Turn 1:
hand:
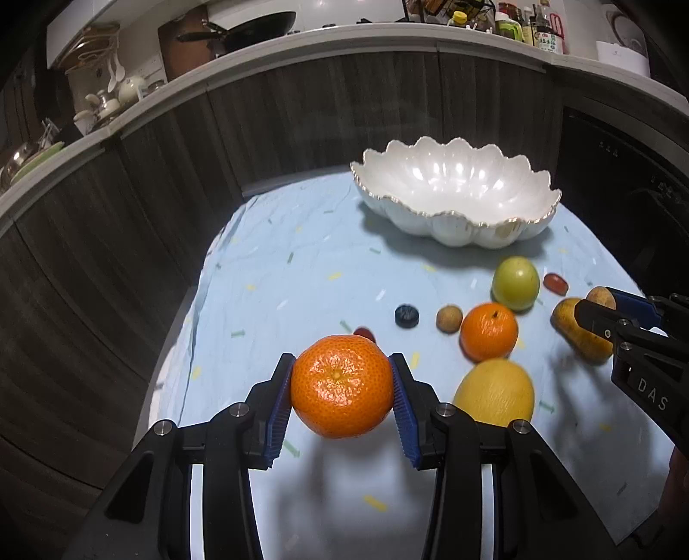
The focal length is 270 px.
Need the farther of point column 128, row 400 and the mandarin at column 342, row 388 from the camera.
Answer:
point column 128, row 400
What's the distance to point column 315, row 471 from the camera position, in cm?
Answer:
14.6 centimeters
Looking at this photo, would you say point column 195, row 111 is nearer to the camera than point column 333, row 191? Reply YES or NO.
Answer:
NO
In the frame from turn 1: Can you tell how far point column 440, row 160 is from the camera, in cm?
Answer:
39.3 centimeters
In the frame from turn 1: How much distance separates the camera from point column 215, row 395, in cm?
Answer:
19.4 centimeters
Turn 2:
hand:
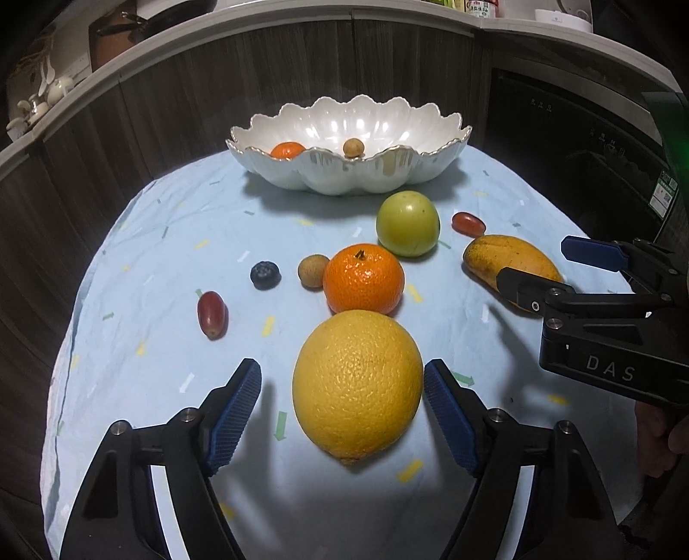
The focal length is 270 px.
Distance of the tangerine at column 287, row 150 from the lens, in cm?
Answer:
26.0 centimeters
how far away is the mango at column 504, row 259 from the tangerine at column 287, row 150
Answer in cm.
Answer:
24.2 centimeters
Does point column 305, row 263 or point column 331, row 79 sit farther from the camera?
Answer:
point column 331, row 79
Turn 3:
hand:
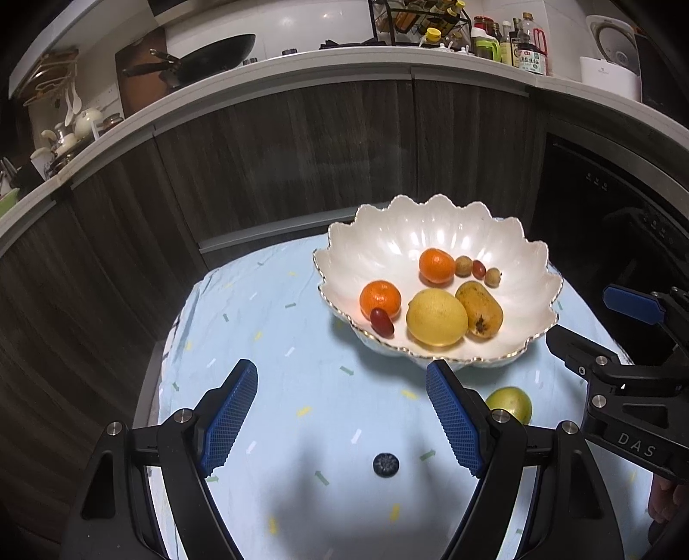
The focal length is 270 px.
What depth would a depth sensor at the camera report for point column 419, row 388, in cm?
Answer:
23.5 centimeters
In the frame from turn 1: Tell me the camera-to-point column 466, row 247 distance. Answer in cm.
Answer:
28.3 centimeters
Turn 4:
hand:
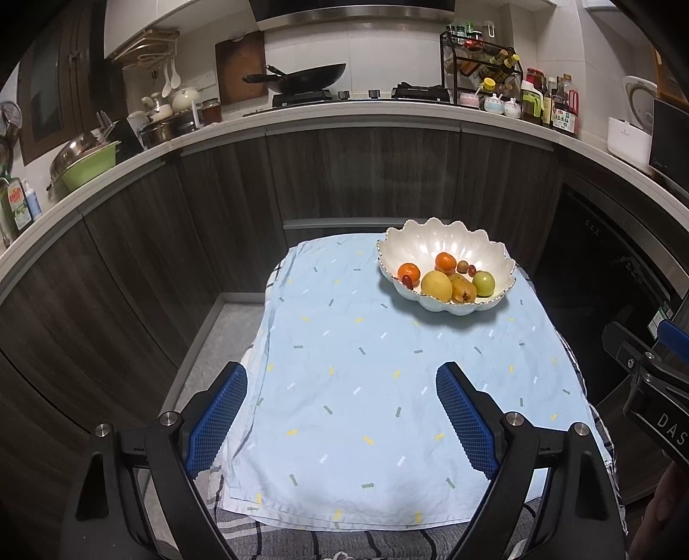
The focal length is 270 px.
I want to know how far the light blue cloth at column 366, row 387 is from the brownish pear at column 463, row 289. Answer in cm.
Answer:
24.6 centimeters
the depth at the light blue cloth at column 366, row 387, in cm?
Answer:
36.3 centimeters
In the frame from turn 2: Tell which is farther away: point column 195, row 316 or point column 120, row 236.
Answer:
point column 120, row 236
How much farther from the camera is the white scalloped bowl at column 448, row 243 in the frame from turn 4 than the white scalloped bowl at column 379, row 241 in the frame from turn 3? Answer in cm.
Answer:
21.3 centimeters
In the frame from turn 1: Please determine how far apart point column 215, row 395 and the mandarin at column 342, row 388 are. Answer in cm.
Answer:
15.7 centimeters
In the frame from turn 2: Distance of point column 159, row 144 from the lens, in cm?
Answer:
48.8 centimeters
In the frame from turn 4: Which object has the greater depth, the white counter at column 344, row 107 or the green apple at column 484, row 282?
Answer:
the white counter
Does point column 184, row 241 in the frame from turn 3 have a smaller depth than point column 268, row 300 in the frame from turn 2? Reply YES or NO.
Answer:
NO
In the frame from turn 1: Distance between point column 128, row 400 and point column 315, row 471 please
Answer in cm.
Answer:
76.7 centimeters
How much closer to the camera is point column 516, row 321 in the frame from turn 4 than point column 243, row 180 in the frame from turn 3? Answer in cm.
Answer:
12.1 centimeters
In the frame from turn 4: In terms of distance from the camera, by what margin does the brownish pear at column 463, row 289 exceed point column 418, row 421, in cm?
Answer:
13.0 centimeters
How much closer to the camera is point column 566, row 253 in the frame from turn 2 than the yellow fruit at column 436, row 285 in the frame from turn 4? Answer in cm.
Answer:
29.8 centimeters
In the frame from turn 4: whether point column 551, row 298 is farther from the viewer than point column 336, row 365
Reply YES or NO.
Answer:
YES
